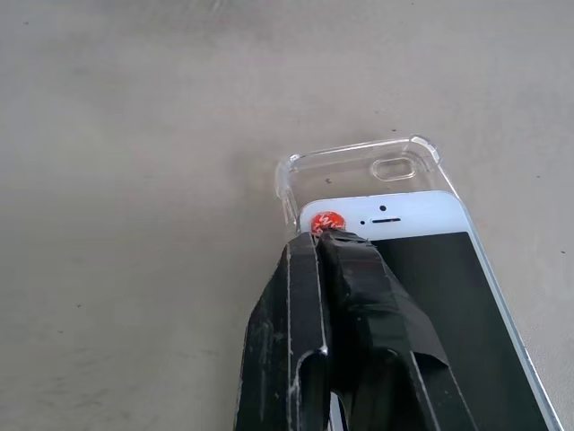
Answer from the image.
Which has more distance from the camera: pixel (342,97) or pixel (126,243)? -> My answer is pixel (342,97).
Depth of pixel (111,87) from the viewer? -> Depth: 5.5 inches.
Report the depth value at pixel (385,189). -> About 4.8 inches from the camera.
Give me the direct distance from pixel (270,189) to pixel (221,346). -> Close to 2.1 inches.
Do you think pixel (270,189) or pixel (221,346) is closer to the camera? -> Pixel (221,346).
